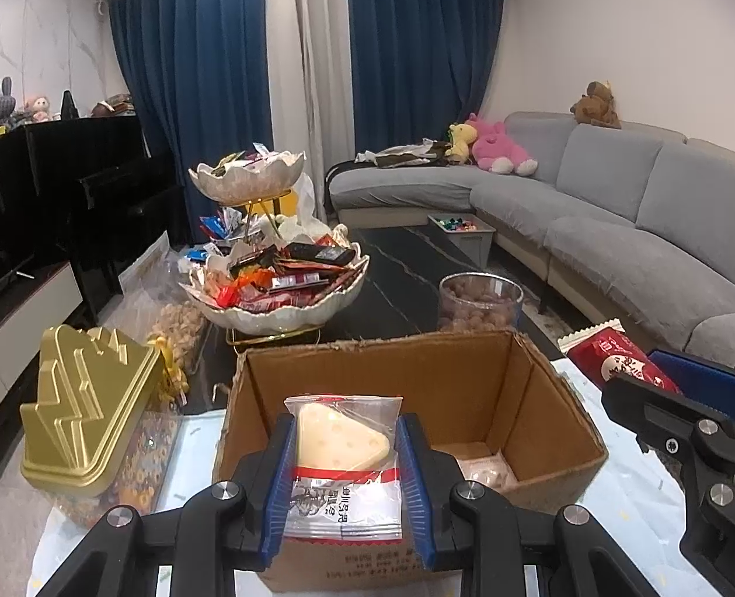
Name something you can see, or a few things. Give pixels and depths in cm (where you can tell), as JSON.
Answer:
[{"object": "open cardboard box", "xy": [544, 403], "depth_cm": 24.9}, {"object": "cheese-shaped snack", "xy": [342, 450], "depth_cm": 10.8}, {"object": "gold mountain-shaped tin", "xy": [89, 403], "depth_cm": 24.2}, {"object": "red packet", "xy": [614, 359], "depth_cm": 11.4}, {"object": "two-tier white snack bowl stand", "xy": [287, 298]}]

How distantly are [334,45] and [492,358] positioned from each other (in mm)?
2639

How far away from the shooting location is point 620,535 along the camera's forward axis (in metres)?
0.227

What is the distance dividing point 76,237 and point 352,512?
71.37 inches

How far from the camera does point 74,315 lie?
1.232 metres

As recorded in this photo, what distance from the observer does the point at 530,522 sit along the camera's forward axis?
0.067 metres

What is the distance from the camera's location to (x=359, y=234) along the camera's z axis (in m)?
1.022

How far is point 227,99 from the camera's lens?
2073 mm

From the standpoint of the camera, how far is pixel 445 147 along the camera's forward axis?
86.46 inches

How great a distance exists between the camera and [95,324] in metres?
1.386

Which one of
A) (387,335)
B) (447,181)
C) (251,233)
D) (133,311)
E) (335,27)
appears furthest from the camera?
(335,27)

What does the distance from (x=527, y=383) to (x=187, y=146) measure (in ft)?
8.590

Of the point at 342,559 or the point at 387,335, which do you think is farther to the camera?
the point at 387,335

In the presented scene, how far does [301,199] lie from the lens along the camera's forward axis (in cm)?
79.0

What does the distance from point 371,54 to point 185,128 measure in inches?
55.86

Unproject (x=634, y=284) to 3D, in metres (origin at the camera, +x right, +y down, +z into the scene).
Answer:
(0.739, -0.058, 0.789)

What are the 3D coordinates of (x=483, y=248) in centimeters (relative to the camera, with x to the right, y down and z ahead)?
(57.8, -25.5, 172.4)

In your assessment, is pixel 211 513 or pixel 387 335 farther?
pixel 387 335
